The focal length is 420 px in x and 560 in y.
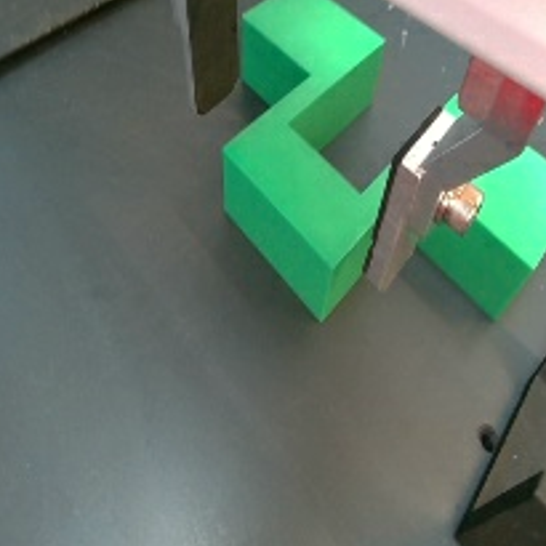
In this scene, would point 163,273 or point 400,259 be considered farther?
point 163,273

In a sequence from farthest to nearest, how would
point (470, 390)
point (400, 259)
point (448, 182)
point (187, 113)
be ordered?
point (187, 113), point (470, 390), point (400, 259), point (448, 182)

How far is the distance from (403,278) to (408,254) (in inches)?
1.96

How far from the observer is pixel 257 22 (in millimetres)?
208

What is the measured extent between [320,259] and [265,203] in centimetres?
2.9

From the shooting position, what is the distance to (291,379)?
16.1 centimetres

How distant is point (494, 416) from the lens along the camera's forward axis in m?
0.160

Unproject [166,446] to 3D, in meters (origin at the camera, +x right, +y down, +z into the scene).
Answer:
(-0.038, 0.046, 0.148)

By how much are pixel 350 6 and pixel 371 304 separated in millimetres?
173

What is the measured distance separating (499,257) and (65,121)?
0.691 feet

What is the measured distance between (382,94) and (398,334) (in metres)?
0.115

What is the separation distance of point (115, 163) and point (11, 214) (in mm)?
49

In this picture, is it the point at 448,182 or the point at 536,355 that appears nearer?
the point at 448,182

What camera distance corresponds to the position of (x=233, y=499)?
142 mm

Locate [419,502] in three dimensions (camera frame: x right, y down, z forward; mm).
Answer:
(50, 59, 146)

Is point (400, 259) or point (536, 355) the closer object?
point (400, 259)

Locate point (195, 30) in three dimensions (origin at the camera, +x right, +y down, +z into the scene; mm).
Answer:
(-28, -66, 148)

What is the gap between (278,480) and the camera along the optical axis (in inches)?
5.73

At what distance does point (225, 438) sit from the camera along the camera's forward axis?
0.151 m

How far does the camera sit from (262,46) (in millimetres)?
209

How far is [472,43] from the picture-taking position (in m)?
0.068

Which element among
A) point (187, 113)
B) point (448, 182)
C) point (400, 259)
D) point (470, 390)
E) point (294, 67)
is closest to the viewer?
point (448, 182)

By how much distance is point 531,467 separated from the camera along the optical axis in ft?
0.477
